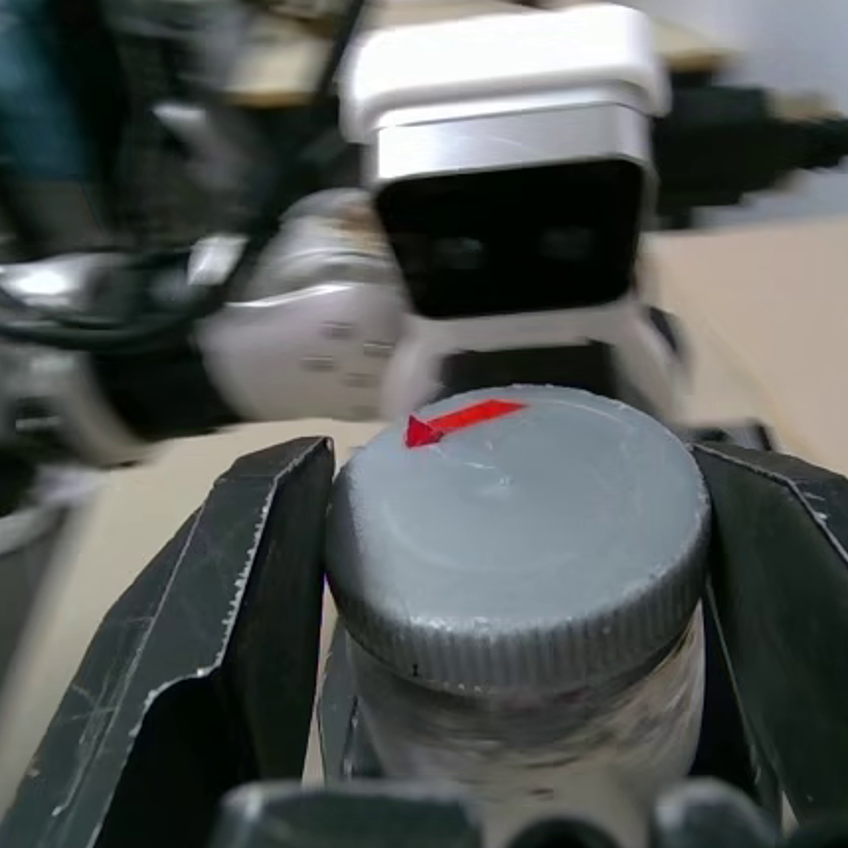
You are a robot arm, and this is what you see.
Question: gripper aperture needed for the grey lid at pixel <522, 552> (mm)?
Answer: About 43 mm, judging by the image.

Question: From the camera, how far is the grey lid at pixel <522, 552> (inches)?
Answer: The camera is 3.4 in from the grey lid at pixel <522, 552>.

